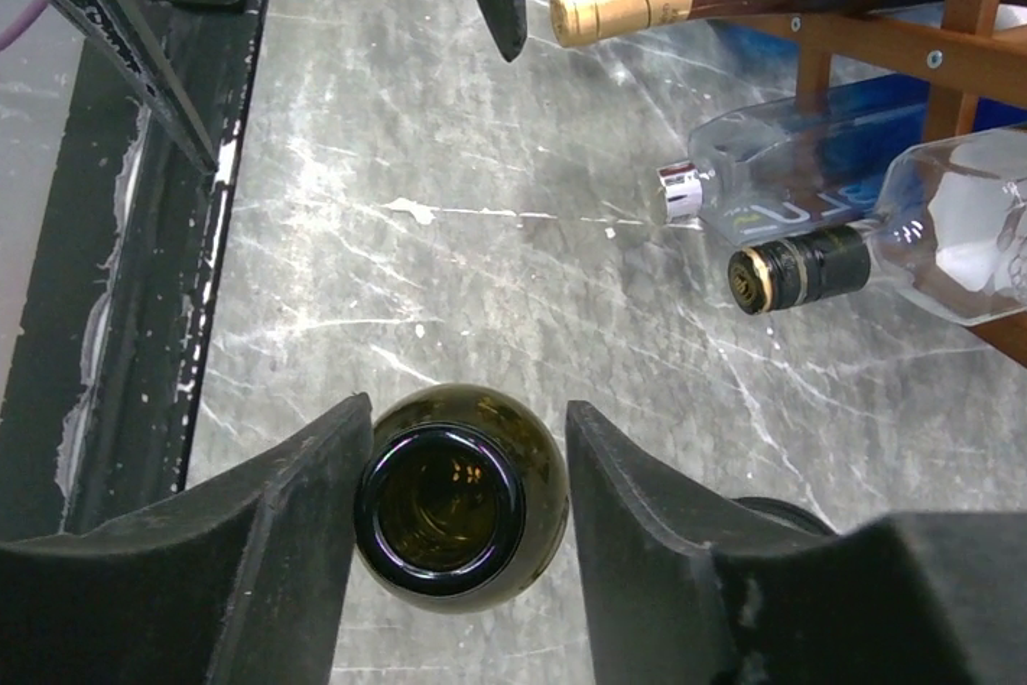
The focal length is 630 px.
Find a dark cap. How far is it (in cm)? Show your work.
Position in the image: (790, 272)
Edge pixels: (791, 237), (807, 302)
Size in pixels = √((807 − 791)² + (302 − 237)²) = 67 px
Actual size ≈ 2.7 cm
Depth = focal length × actual size / size in pixels = 630 × 2.7 / 67 = 25.4 cm
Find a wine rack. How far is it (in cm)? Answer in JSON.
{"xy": [977, 62], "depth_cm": 25.9}
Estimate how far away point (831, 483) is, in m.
0.39
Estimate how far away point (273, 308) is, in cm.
40.5
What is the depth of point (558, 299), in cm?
41.0
